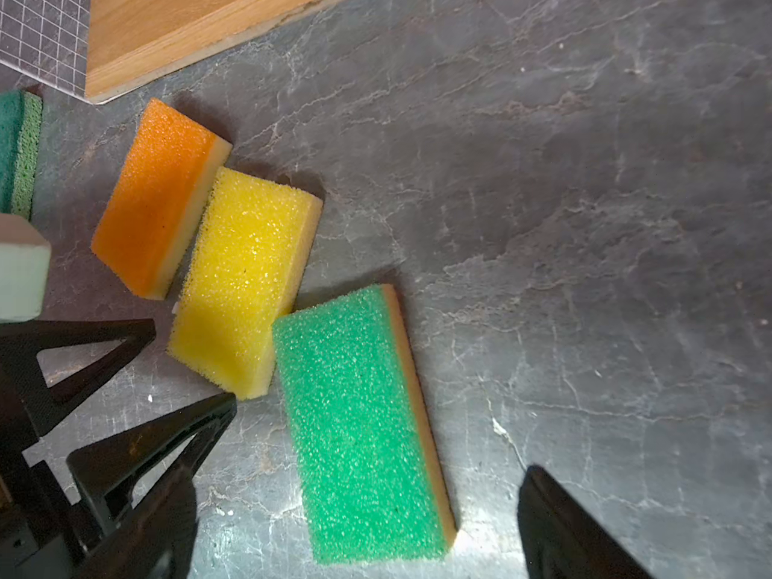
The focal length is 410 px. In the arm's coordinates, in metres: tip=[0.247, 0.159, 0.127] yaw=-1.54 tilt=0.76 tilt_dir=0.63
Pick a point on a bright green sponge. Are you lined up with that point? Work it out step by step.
Bright green sponge: pixel (376, 505)
Spot straight below the gripper: (460, 406)
Gap right in the picture ≈ -0.036 m
Gap up in the picture ≈ -0.041 m
Picture right, in the arm's axes = (cos(yaw), sin(yaw)) = (cos(-1.54), sin(-1.54)) = (0.031, -1.000)
Picture up, in the arm's axes = (-sin(yaw), cos(yaw)) = (1.000, 0.031)
Move = gap right × picture right + gap up × picture up = -0.036 × (0.031, -1.000) + (-0.041) × (1.000, 0.031) = (-0.042, 0.035) m
New position = tip + move = (0.247, 0.159) + (-0.042, 0.035) = (0.205, 0.194) m
Length of the move = √((-0.042)² + 0.035²) = 0.055 m
Lined up (within 0.02 m)? 0.055 ≥ 0.02, so no
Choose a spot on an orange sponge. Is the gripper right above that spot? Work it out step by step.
Orange sponge: pixel (147, 226)
Spot straight below the gripper: (460, 406)
Gap right in the picture ≈ -0.201 m
Gap up in the picture ≈ 0.100 m
Picture right, in the arm's axes = (cos(yaw), sin(yaw)) = (cos(-1.54), sin(-1.54)) = (0.031, -1.000)
Picture up, in the arm's axes = (-sin(yaw), cos(yaw)) = (1.000, 0.031)
Move = gap right × picture right + gap up × picture up = -0.201 × (0.031, -1.000) + 0.100 × (1.000, 0.031) = (0.094, 0.204) m
New position = tip + move = (0.247, 0.159) + (0.094, 0.204) = (0.341, 0.363) m
Length of the move = √(0.094² + 0.204²) = 0.225 m
Lined up (within 0.02 m)? 0.225 ≥ 0.02, so no
